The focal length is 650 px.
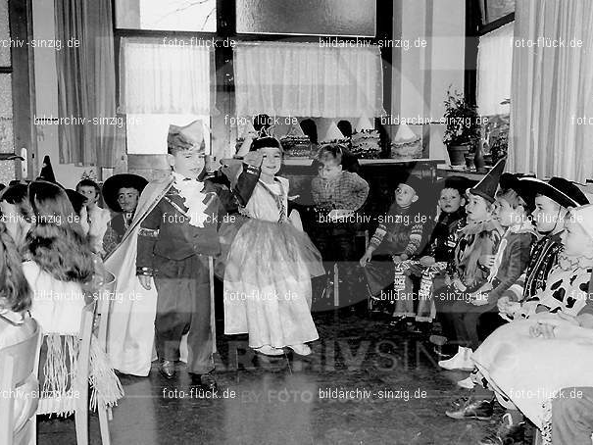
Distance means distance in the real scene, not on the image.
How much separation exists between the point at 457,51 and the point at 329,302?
2.97m

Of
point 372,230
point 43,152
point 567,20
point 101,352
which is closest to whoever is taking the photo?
point 101,352

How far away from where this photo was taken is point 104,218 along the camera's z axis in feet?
15.1

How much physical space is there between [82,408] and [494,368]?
4.93 feet

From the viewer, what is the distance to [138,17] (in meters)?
6.38

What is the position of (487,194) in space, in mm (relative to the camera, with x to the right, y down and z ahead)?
(1151, -168, 3920)

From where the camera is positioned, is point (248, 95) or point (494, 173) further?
point (248, 95)

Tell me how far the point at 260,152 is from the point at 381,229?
4.37ft

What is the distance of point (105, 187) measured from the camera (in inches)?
178

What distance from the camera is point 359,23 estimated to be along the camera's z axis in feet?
22.0

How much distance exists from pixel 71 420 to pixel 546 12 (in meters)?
3.67

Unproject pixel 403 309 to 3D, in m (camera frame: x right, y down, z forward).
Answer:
(0.80, 0.65, 4.88)

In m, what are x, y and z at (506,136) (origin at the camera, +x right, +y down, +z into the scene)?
(1.70, -0.69, 5.26)

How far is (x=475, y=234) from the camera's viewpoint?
3752mm

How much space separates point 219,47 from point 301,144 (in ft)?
4.15

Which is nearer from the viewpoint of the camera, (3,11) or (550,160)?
(550,160)

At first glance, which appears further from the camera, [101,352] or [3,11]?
[3,11]

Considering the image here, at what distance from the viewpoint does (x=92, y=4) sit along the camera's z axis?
6.12m

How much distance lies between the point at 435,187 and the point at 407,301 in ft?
3.84

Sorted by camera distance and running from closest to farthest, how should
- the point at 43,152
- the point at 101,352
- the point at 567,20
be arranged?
the point at 101,352 → the point at 567,20 → the point at 43,152

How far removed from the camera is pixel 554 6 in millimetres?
4082

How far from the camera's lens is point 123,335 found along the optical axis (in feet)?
12.3

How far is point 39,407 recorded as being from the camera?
101 inches
